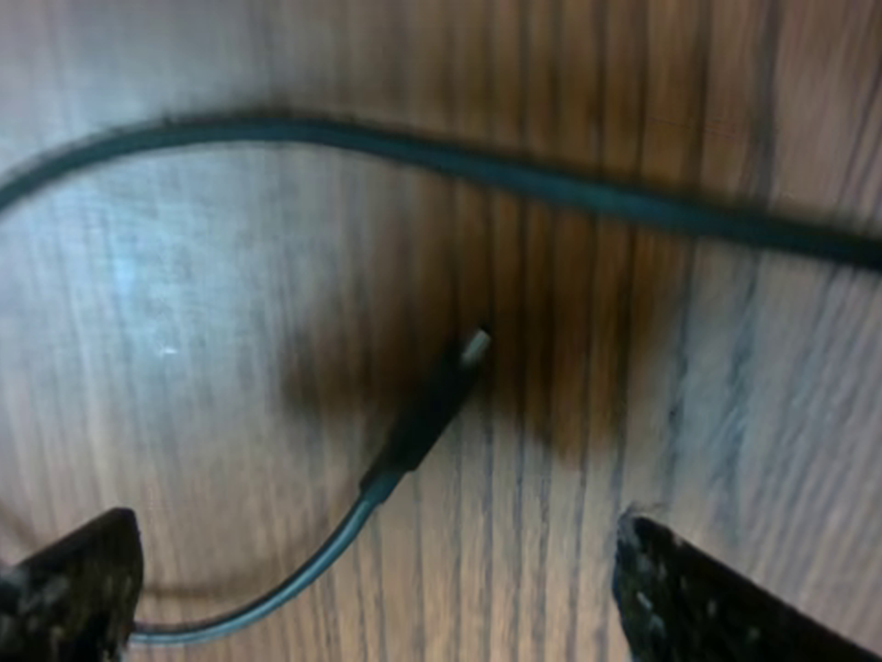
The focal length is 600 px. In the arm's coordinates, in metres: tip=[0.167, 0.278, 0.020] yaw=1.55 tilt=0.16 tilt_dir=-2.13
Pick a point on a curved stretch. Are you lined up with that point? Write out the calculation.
Curved stretch: at (658, 210)
Where the gripper would land: (398, 449)
Gap right in the image ≈ 0.041 m
Gap up in the image ≈ 0.050 m
Image right, in the arm's axes = (cos(yaw), sin(yaw)) = (cos(1.55), sin(1.55)) = (0.021, 1.000)
Image up, in the arm's axes = (-sin(yaw), cos(yaw)) = (-1.000, 0.021)
Move = gap right · image right + gap up · image up = 0.041 · (0.021, 1.000) + 0.050 · (-1.000, 0.021) = (-0.049, 0.042) m
Goal = tip + move = (0.167, 0.278) + (-0.049, 0.042) = (0.118, 0.320) m
Length of the move = √((-0.049)² + 0.042²) = 0.065 m
Lined up (within 0.02 m)? 0.065 ≥ 0.02, so no
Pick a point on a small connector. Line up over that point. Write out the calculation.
Small connector: at (425, 420)
Where the gripper would land: (398, 449)
Gap right in the image ≈ 0.005 m
Gap up in the image ≈ 0.007 m
Image right, in the arm's axes = (cos(yaw), sin(yaw)) = (cos(1.55), sin(1.55)) = (0.021, 1.000)
Image up, in the arm's axes = (-sin(yaw), cos(yaw)) = (-1.000, 0.021)
Move = gap right · image right + gap up · image up = 0.005 · (0.021, 1.000) + 0.007 · (-1.000, 0.021) = (-0.007, 0.005) m
Goal = tip + move = (0.167, 0.278) + (-0.007, 0.005) = (0.160, 0.283) m
Length of the move = √((-0.007)² + 0.005²) = 0.009 m
Lined up already (within 0.02 m)? 0.009 < 0.02, so yes
